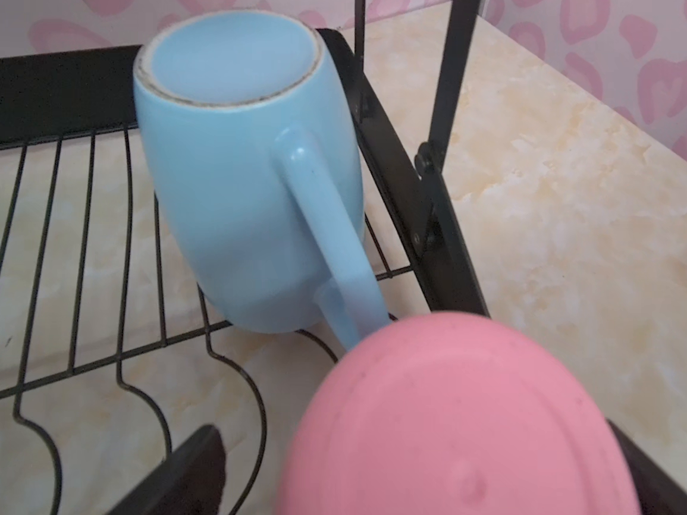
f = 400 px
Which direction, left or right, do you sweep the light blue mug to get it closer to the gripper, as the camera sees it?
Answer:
right
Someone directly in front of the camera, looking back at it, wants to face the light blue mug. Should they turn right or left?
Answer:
right
